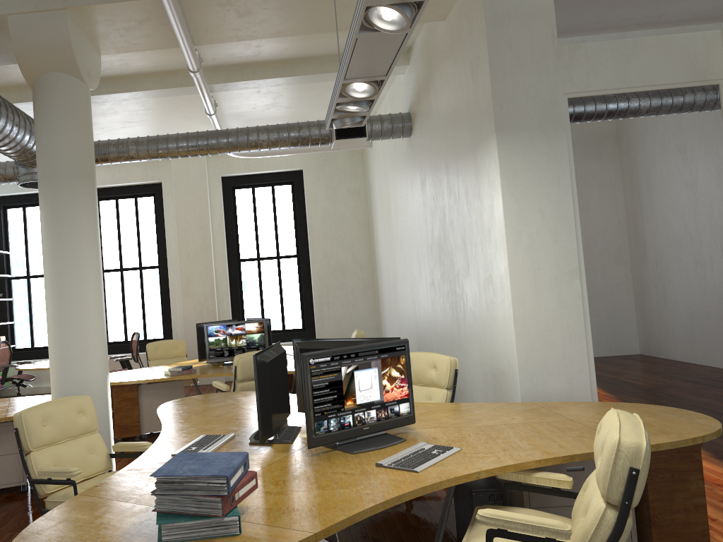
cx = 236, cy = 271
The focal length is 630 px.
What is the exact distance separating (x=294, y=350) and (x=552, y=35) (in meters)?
3.27

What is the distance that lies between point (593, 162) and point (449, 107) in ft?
23.4

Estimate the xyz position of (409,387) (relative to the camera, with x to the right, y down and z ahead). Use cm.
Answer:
(103, 69, 372)

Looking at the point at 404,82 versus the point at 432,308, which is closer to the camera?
the point at 432,308

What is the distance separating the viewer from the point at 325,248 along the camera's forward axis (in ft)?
39.1

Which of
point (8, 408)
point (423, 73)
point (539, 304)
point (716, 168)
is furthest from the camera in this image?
point (716, 168)

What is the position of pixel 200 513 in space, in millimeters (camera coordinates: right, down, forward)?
(-133, 907, 2341)

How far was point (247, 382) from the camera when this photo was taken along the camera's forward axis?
21.6ft

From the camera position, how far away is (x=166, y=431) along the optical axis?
4.25 m

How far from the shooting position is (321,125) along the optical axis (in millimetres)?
7875

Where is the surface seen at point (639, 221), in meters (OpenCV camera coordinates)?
(7.18, -0.89, 11.16)

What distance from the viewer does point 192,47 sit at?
6.05 metres

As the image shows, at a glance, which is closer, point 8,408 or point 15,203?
point 8,408

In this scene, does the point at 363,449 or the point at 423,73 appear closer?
the point at 363,449

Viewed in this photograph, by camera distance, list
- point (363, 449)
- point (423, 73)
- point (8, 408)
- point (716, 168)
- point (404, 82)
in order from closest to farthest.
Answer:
point (363, 449), point (8, 408), point (423, 73), point (404, 82), point (716, 168)

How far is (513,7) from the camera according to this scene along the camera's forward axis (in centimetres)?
500

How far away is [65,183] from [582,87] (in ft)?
14.2

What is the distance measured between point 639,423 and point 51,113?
4850 mm

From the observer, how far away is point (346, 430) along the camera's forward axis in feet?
11.3

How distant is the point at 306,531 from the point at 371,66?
101 inches

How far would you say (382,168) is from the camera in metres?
10.1

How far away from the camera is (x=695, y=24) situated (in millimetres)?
7459

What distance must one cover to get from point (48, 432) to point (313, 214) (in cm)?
863
